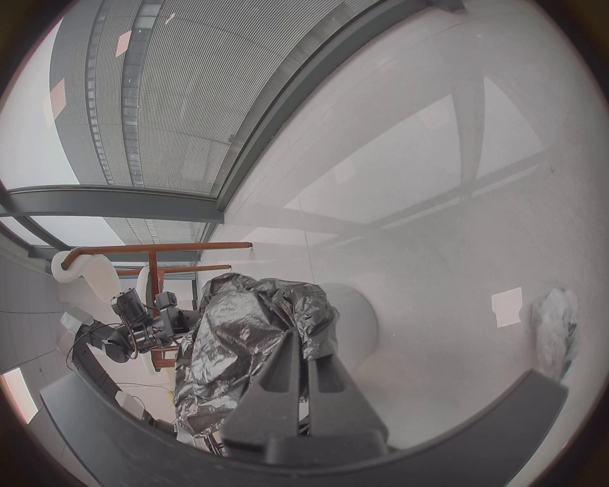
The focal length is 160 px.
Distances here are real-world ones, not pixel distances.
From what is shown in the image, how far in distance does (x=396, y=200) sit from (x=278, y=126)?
544 millimetres

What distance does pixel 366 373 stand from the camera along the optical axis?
267 mm

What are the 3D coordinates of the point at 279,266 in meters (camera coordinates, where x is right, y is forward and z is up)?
(-0.078, 0.502, -0.069)

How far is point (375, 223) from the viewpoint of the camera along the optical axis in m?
0.269

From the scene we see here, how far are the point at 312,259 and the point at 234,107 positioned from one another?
64.6cm

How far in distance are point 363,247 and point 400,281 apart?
8.8cm

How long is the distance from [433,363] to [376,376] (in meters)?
0.118

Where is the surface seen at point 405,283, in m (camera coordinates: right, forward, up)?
(0.161, 0.232, -0.062)

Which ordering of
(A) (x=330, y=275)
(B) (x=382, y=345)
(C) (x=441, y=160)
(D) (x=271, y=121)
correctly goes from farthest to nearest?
1. (D) (x=271, y=121)
2. (A) (x=330, y=275)
3. (B) (x=382, y=345)
4. (C) (x=441, y=160)

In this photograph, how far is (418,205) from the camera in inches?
8.37

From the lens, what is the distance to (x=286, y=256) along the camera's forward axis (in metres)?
0.470

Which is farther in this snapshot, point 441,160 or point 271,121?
point 271,121

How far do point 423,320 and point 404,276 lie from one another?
76 millimetres

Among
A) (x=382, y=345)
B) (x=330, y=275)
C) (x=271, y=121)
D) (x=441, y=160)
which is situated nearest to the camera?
(x=441, y=160)

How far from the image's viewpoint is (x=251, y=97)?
0.470m

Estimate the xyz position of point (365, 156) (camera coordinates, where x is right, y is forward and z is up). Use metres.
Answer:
(0.114, 0.276, 0.164)

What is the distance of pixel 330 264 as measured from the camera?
13.71 inches

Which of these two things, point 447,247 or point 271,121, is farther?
point 271,121

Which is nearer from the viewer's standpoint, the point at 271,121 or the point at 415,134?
the point at 415,134

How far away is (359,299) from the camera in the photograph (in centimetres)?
28.8

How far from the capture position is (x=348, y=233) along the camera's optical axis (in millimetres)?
312

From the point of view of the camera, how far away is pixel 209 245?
1.872 feet

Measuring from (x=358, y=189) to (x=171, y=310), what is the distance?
39.9 cm
